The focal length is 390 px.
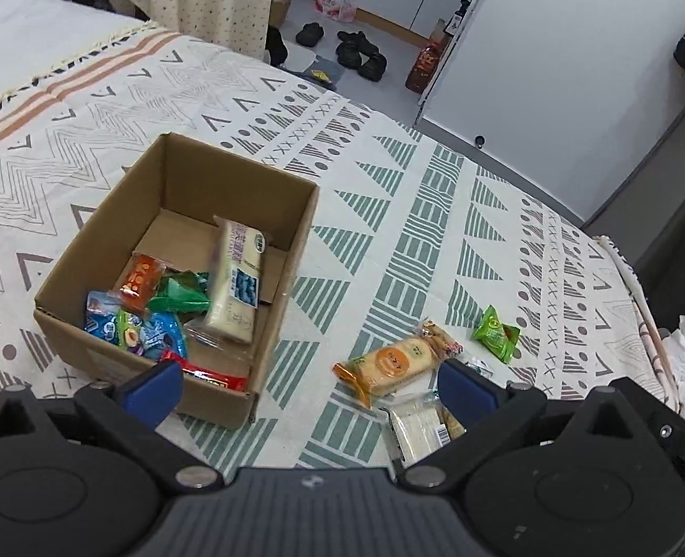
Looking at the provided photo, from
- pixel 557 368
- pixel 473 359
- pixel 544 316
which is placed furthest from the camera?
pixel 544 316

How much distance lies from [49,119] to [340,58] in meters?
1.642

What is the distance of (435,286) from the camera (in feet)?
1.461

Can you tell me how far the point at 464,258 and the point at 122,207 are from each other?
0.404 meters

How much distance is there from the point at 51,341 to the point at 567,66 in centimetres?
164.9

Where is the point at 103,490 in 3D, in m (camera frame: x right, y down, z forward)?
(-0.038, 0.036, 0.048)

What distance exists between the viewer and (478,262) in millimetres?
500

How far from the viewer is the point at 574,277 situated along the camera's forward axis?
0.553 metres

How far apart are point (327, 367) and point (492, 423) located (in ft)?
0.886

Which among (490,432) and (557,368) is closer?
(490,432)

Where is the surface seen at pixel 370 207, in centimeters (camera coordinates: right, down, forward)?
(3.6, -9.0, 49.4)

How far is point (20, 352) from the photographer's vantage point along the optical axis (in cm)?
24.2

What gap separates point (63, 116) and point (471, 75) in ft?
4.677

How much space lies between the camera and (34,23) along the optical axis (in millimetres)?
521

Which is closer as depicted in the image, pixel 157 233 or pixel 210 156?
pixel 210 156

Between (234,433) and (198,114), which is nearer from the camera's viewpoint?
(234,433)

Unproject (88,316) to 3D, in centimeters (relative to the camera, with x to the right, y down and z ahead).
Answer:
(-19.3, 3.1, 25.2)

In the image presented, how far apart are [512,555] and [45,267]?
395 mm

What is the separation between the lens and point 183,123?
474 millimetres

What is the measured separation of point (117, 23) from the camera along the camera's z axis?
58.8cm

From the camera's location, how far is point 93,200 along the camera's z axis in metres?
0.352

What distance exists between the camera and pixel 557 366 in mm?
439

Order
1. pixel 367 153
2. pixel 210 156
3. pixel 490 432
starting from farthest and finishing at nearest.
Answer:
1. pixel 367 153
2. pixel 210 156
3. pixel 490 432
